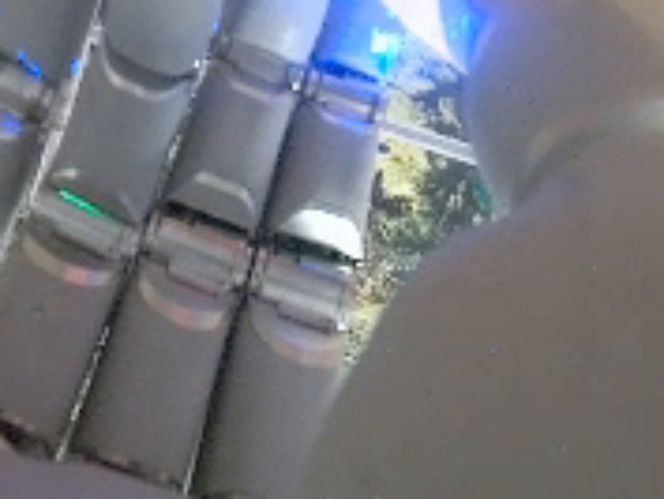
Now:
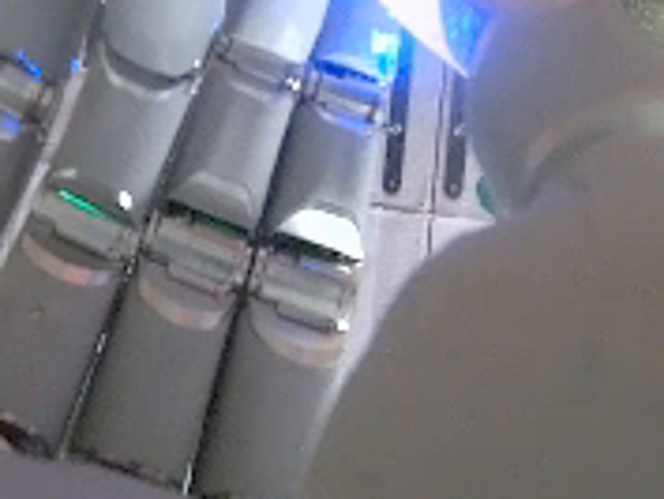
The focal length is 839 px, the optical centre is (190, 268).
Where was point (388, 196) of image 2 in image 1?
hidden
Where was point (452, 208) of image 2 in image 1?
hidden
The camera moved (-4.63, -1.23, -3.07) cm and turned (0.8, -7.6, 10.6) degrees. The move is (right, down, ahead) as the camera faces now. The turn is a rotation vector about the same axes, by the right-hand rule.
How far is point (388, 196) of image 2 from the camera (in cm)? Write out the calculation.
Same point in image 1: hidden, so can't triangulate
Depth by eye ≈ 63.3 cm
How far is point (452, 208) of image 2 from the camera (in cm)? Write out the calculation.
Same point in image 1: hidden, so can't triangulate
Depth by eye ≈ 62.5 cm
